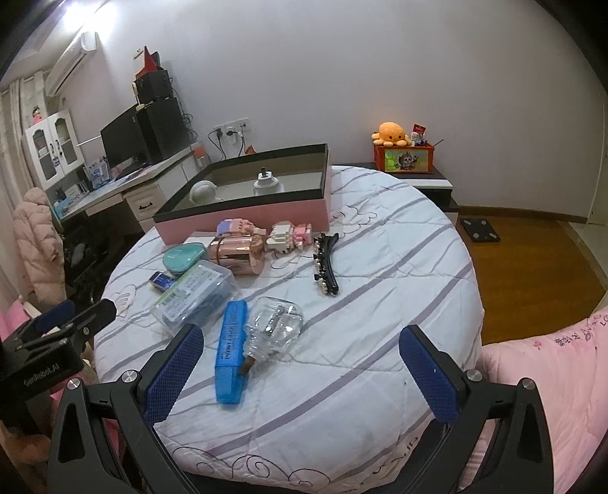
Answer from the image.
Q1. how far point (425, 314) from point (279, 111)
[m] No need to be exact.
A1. 1.39

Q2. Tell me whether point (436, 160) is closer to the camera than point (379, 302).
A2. no

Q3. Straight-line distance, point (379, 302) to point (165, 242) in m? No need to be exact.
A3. 0.35

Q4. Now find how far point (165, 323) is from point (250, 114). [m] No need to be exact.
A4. 1.40

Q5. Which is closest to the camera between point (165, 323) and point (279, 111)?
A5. point (165, 323)

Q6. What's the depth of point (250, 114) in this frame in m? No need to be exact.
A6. 1.21

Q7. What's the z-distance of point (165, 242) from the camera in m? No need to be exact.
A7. 0.36

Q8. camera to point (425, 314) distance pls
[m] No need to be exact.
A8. 0.18

